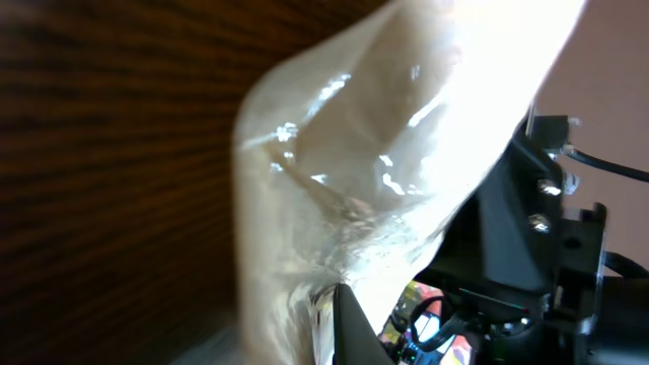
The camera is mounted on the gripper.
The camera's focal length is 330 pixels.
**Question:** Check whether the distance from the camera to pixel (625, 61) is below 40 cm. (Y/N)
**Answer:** N.

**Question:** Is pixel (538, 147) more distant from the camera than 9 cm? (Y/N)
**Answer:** Y.

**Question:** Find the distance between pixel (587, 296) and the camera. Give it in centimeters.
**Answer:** 14.3 cm.

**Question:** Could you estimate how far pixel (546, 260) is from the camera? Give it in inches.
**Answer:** 5.5 in.

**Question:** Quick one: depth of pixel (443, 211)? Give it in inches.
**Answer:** 5.6 in.

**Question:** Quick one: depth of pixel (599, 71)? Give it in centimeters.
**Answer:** 57.8 cm.

